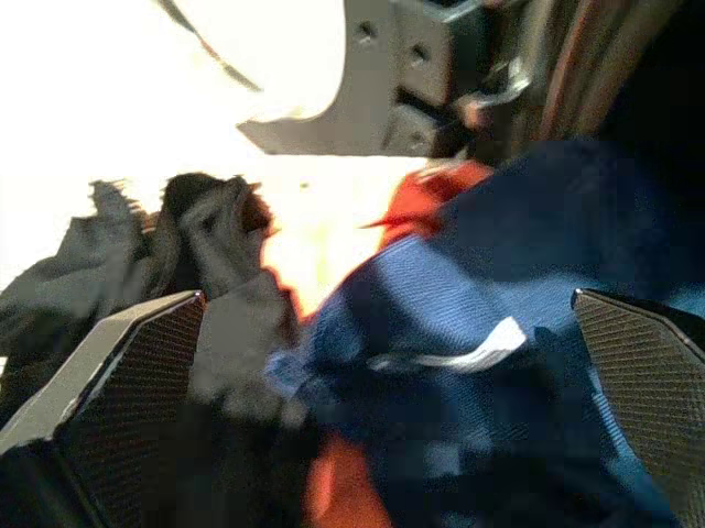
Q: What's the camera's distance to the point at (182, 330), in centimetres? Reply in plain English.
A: Somewhere near 9.3cm.
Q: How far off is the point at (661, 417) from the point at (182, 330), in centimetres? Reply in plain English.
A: My estimate is 10.1cm.
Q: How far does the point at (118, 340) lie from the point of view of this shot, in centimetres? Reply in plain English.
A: 7.4cm, roughly.
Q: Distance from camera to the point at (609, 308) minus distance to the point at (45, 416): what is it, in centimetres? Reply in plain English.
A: It's 4.3cm deeper.
